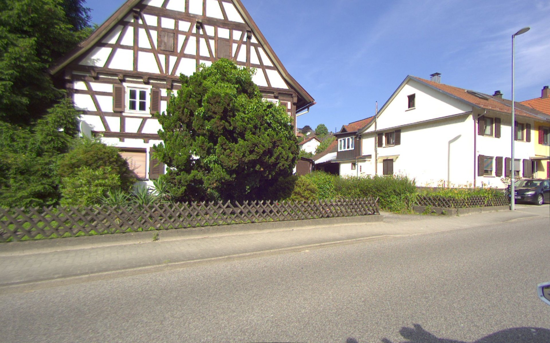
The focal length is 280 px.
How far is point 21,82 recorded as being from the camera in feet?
30.6

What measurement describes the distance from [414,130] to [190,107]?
19358mm

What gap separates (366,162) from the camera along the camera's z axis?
85.3 feet

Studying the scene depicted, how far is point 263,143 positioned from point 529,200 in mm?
18781

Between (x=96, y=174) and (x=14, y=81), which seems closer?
(x=96, y=174)

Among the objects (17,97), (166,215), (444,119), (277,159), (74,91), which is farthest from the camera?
(444,119)

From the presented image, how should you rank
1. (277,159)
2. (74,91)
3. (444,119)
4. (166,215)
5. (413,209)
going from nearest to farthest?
(166,215)
(277,159)
(74,91)
(413,209)
(444,119)

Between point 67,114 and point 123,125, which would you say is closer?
point 67,114

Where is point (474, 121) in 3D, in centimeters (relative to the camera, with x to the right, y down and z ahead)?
(1282, -324, 1833)

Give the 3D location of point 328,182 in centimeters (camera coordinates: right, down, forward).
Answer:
(210, 36, 1146)

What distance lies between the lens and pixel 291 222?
24.1ft

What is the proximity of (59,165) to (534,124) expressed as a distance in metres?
29.7

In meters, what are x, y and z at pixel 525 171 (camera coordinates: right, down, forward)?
(17.38, -0.12, 19.73)

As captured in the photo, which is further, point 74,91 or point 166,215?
point 74,91

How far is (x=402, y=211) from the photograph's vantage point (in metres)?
12.1

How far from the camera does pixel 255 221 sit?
6885mm

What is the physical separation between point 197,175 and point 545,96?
144 feet

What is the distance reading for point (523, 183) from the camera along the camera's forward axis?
1777 cm

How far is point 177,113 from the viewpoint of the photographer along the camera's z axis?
7.08 m

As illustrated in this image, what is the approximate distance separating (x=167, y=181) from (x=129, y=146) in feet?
13.7

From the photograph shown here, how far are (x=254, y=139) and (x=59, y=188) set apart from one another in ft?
20.5

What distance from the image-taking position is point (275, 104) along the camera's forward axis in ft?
25.9

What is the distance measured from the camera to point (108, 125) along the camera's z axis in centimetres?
1060
